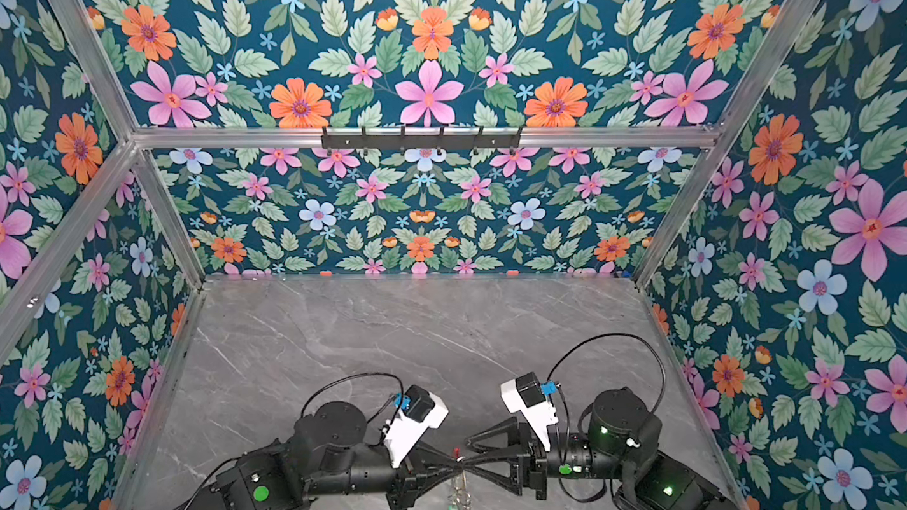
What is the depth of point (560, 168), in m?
1.032
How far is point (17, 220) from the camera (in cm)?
70.2
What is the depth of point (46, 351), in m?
0.760
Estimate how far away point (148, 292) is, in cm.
106.3
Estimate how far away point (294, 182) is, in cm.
105.0
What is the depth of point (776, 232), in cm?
83.7
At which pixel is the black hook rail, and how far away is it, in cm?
(441, 140), 93.3 cm
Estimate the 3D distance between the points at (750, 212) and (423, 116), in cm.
66.1
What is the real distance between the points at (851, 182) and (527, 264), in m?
0.641
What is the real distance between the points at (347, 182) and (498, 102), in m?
0.360
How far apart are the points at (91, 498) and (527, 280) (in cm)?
107.6
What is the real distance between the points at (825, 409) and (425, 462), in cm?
68.5
